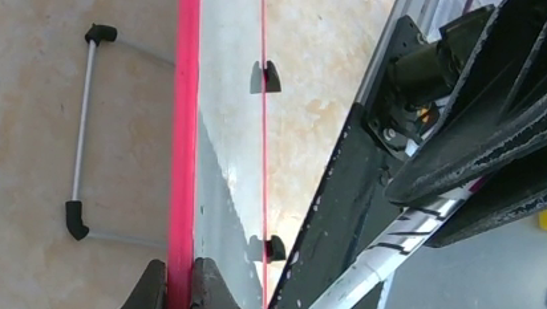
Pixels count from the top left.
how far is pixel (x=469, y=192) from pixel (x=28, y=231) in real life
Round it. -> Approximately 26 centimetres
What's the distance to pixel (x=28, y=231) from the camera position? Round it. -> Approximately 33 centimetres
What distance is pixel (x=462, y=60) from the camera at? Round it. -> Approximately 61 centimetres
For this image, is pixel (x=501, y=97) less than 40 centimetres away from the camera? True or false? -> True
